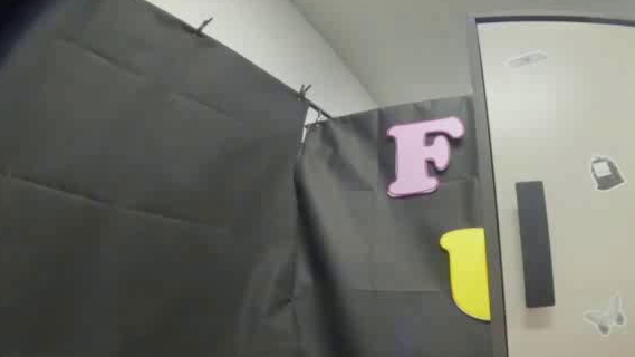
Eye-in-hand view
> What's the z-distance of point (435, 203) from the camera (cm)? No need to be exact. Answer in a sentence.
It's 107 centimeters away.
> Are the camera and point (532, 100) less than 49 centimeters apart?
Yes.
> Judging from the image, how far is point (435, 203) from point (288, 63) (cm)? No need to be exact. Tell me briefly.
Approximately 144 centimeters.
